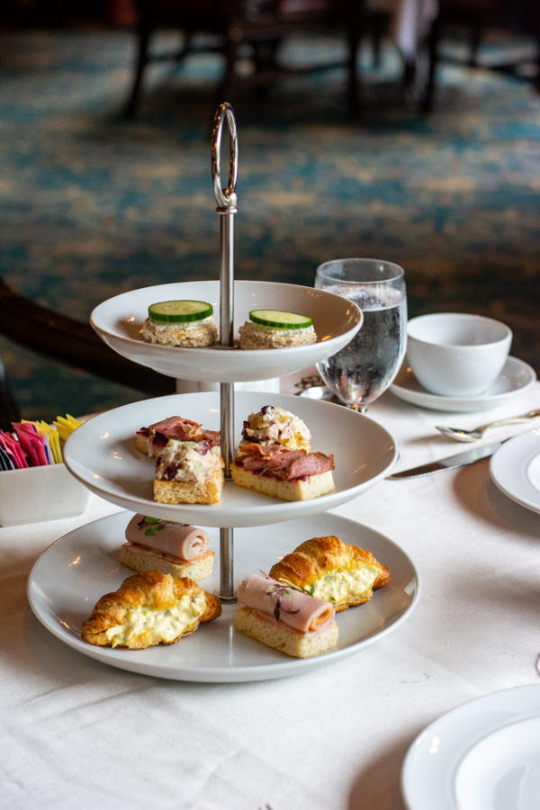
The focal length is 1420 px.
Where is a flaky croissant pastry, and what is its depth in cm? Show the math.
Position in the image: (149, 612)
Endpoints: (81, 630), (216, 598)
Span in the image = √((216 − 81)² + (630 − 598)²) = 139 px
Physical span ≈ 8.7 cm
Depth = focal length × physical span / span in the image = 1420 × 8.7 / 139 = 88.9 cm
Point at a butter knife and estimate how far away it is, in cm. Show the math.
Position in the image: (450, 462)
Endpoints: (388, 477), (505, 440)
Span in the image = √((505 − 388)² + (477 − 440)²) = 123 px
Physical span ≈ 10.3 cm
Depth = focal length × physical span / span in the image = 1420 × 10.3 / 123 = 118.9 cm
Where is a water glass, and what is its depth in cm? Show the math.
Position in the image: (374, 330)
Endpoints: (364, 409), (369, 258)
Span in the image = √((369 − 364)² + (409 − 258)²) = 151 px
Physical span ≈ 12.9 cm
Depth = focal length × physical span / span in the image = 1420 × 12.9 / 151 = 121.3 cm
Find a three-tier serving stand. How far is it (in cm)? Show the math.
Position in the image: (236, 508)
Endpoints: (222, 107), (231, 679)
Span in the image = √((231 − 222)² + (679 − 107)²) = 572 px
Physical span ≈ 36.5 cm
Depth = focal length × physical span / span in the image = 1420 × 36.5 / 572 = 90.6 cm
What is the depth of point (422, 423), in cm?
129.4
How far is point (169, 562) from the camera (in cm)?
94.5
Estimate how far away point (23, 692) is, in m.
0.874
